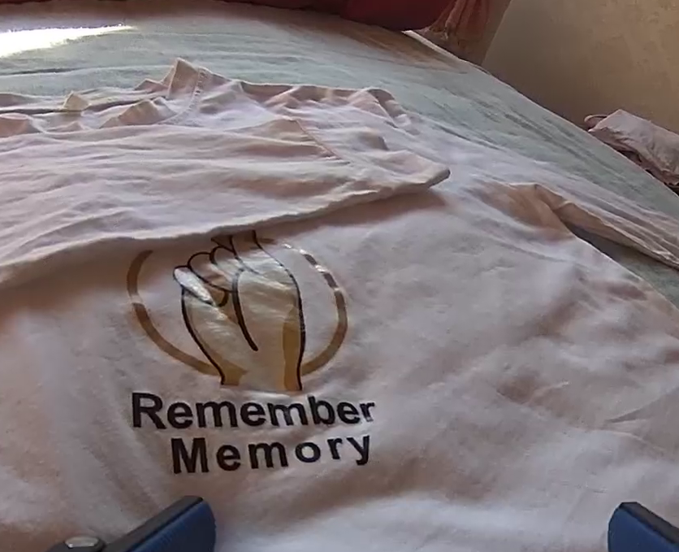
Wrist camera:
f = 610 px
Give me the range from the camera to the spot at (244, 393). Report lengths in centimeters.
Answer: 17.0 centimeters.
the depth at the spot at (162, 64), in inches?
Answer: 17.0 inches.
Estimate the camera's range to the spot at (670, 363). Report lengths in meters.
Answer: 0.266 meters.
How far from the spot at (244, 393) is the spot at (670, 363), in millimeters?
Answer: 213 millimeters.
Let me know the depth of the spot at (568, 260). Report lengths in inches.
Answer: 12.5 inches.
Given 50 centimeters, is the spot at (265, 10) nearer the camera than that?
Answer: No.
